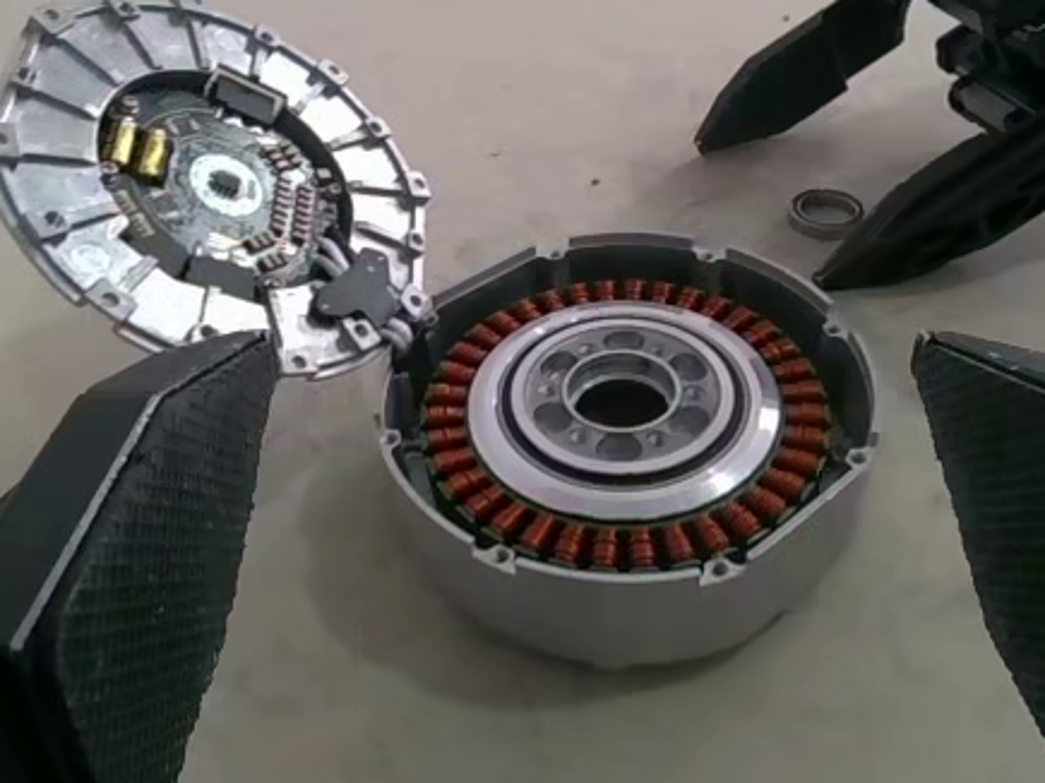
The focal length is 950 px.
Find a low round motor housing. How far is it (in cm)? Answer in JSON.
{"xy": [633, 416], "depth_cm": 18.1}
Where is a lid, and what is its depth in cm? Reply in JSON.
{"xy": [193, 176], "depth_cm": 18.2}
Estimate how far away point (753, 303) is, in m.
0.203
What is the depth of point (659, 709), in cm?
15.5
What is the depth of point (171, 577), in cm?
7.4
